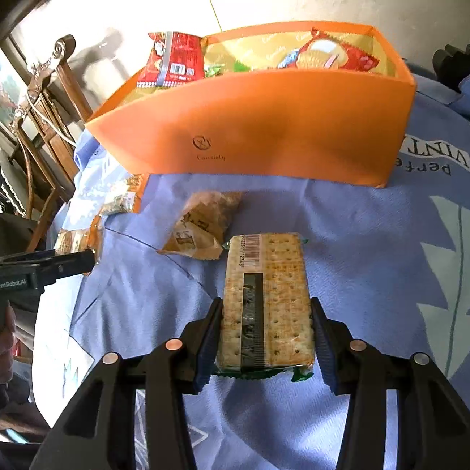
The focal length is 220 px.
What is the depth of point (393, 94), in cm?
9.9
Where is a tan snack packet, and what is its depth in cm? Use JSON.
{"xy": [196, 235], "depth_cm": 17.0}
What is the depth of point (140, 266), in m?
0.21
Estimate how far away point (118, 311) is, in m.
0.20
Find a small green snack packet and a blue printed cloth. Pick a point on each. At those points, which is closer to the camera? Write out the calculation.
Small green snack packet: pixel (266, 338), depth ≈ 9.9 cm
Blue printed cloth: pixel (429, 263), depth ≈ 15.1 cm
Depths: 9.9 < 15.1
Answer: small green snack packet
